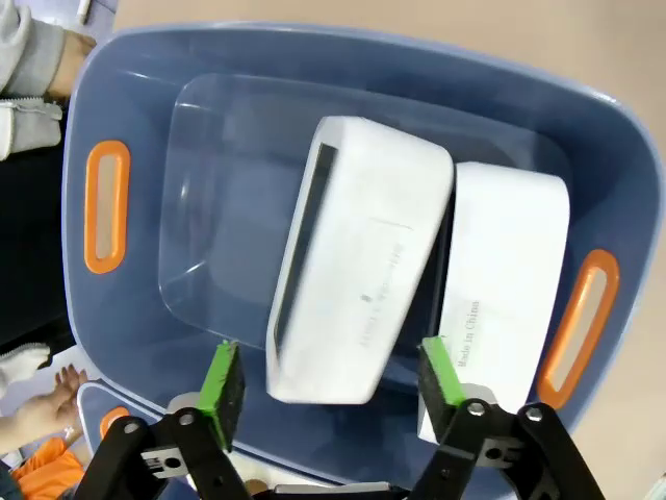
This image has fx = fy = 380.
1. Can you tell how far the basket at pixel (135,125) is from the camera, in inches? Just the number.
8.0
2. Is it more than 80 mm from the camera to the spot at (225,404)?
yep
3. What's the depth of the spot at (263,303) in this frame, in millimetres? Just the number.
254
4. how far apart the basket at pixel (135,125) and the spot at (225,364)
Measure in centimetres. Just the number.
16.4
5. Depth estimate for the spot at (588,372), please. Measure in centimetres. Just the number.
13.6
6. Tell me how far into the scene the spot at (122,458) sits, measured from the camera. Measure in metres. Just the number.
0.078
